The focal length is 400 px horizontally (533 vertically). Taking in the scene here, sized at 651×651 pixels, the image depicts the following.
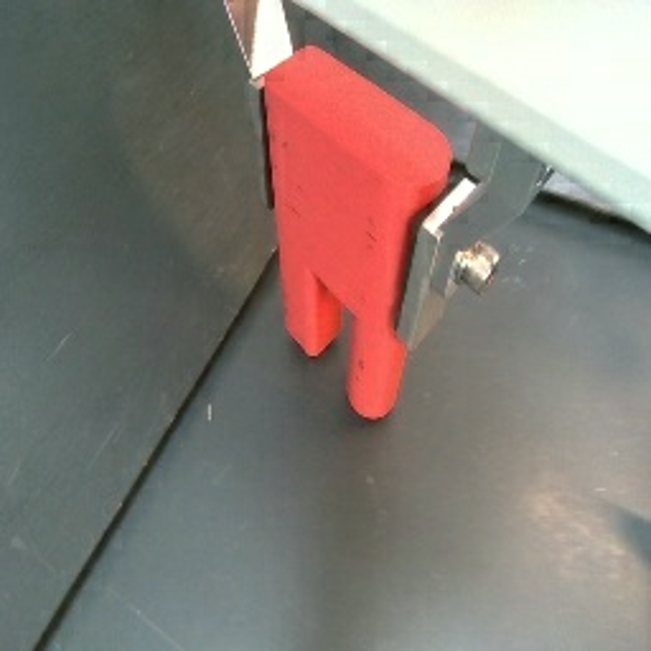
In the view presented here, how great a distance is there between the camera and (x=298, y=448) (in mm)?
184

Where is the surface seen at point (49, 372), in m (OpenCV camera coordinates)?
(-0.103, 0.013, 0.152)

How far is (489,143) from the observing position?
0.307 ft

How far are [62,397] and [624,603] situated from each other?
0.23 metres

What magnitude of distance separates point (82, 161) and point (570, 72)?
0.17m

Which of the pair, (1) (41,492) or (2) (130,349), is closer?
(1) (41,492)

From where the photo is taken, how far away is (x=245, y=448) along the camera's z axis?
0.604ft

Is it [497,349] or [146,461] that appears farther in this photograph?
[497,349]

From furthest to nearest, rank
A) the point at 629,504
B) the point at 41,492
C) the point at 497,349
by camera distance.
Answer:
1. the point at 497,349
2. the point at 629,504
3. the point at 41,492

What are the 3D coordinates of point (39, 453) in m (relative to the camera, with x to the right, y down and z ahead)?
(-0.104, 0.035, 0.148)

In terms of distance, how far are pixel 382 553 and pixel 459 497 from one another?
39 millimetres

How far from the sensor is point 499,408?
0.19 metres

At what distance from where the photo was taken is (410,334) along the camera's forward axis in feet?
0.44

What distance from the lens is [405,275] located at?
0.13 meters

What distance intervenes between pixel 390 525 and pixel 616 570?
90mm

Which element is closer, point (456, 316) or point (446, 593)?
point (446, 593)

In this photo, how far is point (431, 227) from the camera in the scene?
106mm

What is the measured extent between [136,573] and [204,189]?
0.14 meters

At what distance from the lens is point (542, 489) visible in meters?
0.17

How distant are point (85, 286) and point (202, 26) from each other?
12.2cm

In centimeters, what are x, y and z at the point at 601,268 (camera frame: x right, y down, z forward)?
(16.6, -2.6, 23.0)

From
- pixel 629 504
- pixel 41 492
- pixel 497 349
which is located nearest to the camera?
pixel 41 492

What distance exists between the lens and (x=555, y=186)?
0.24 m
